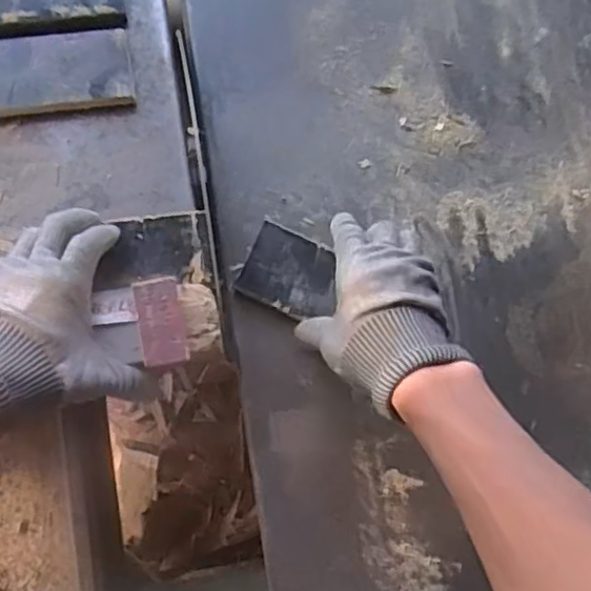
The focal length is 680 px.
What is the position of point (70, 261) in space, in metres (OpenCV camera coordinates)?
(-0.157, -0.024, 0.472)

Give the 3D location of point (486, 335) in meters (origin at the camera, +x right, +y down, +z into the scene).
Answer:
(0.161, 0.034, 0.583)

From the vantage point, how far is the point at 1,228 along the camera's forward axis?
1.805ft

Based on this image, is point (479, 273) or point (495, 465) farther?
point (479, 273)

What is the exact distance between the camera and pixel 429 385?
1.361 feet

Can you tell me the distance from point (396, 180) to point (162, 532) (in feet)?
2.179

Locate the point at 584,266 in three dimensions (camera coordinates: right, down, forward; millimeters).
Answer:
(250, -25, 605)

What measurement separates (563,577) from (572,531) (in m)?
0.021

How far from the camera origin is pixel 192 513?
39.79 inches

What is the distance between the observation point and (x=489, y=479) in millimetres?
355

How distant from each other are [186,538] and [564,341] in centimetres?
66.2

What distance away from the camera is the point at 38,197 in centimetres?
55.7

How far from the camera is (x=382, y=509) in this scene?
0.542 metres

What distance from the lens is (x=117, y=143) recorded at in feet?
1.895

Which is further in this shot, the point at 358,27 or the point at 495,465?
the point at 358,27

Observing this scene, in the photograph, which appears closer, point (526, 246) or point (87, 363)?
point (87, 363)

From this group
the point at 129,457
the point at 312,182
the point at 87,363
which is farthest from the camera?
the point at 129,457

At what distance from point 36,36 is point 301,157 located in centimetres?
24.3

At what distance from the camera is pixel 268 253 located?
21.88 inches

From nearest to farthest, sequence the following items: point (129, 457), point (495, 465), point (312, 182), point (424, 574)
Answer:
point (495, 465), point (424, 574), point (312, 182), point (129, 457)

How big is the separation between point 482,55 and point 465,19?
37mm

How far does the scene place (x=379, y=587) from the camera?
1.736 ft

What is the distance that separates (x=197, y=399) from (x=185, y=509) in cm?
17.3
